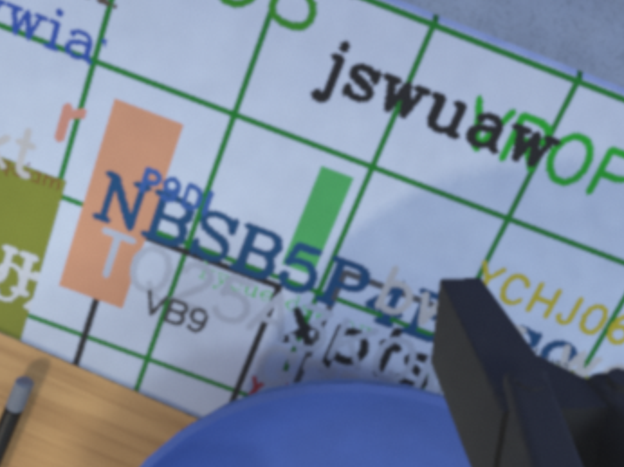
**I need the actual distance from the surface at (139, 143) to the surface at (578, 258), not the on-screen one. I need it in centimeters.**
~16.2 centimeters

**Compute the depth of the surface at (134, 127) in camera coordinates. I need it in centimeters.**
~23.9 centimeters

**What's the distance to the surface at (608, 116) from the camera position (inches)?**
~9.3 inches

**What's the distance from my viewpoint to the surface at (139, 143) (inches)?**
~9.5 inches

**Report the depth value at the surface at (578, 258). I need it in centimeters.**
~25.2 centimeters

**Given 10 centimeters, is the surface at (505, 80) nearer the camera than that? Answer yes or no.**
no

